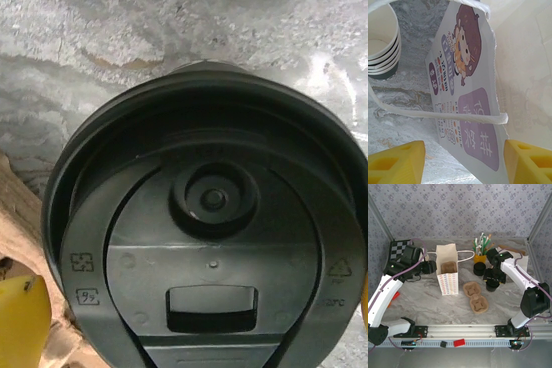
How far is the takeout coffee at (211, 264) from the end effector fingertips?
11 mm
